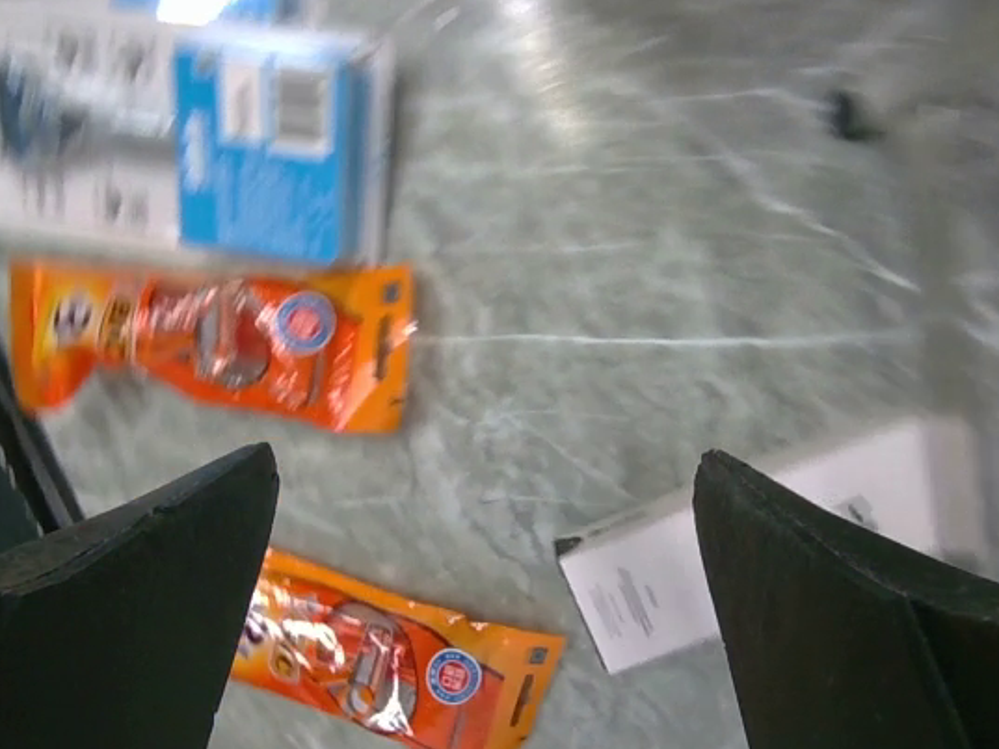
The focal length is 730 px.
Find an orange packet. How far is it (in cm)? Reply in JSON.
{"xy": [451, 684], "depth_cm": 32.9}
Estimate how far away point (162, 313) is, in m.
0.309
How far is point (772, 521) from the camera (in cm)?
10.3
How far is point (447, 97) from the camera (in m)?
0.319
